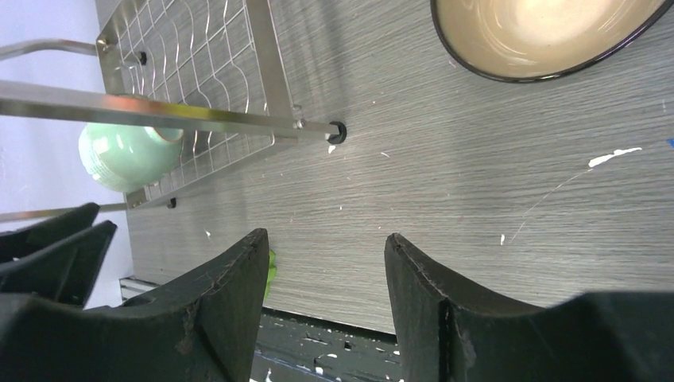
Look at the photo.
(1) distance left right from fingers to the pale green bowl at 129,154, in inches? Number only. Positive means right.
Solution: -9.3
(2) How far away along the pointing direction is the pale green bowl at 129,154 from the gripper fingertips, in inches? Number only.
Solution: 8.5
